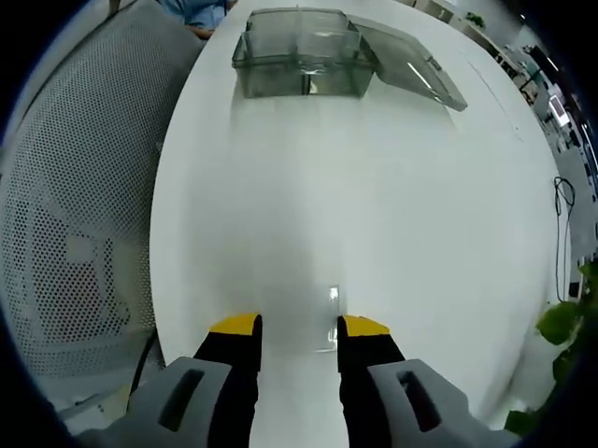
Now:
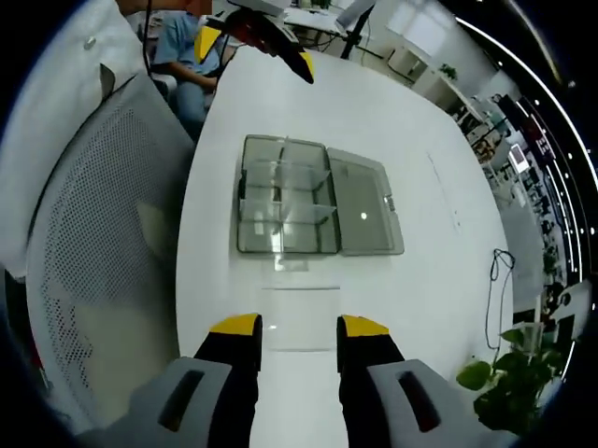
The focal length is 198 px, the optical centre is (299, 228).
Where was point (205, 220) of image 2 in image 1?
[208, 82]
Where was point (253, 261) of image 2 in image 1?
[264, 100]
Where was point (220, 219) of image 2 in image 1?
[227, 77]
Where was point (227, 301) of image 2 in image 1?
[221, 149]
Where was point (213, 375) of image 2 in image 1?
on the gripper
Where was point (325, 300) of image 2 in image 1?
[374, 148]
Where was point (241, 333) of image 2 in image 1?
on the gripper
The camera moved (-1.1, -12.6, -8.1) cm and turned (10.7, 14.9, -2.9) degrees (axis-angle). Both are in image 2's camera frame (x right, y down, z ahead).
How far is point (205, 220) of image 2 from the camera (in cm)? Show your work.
Match in image 1: (208, 82)
Lens distortion: too large to triangulate
Depth by eye ≈ 23.4 cm
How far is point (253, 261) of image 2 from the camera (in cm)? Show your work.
Match in image 1: (264, 100)
Lens distortion: too large to triangulate
Depth by eye ≈ 23.5 cm
